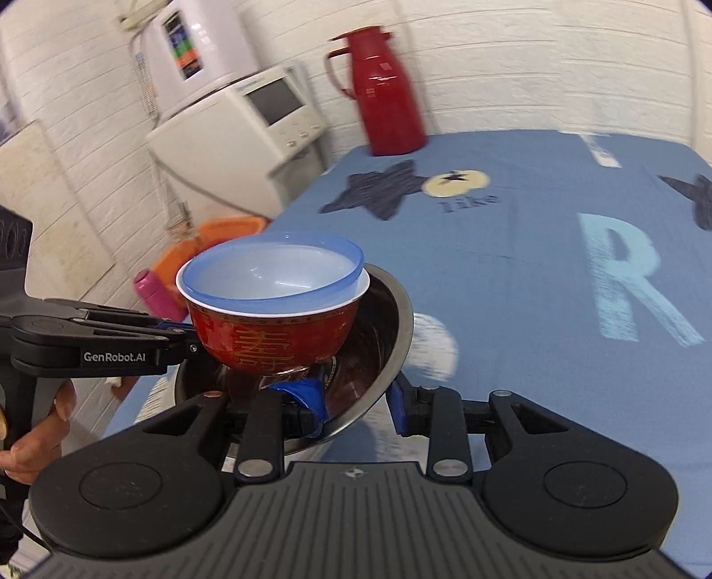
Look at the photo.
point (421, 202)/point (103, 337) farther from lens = point (421, 202)
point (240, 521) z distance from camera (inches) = 1.6
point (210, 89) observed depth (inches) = 24.2
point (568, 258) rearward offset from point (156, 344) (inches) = 6.5
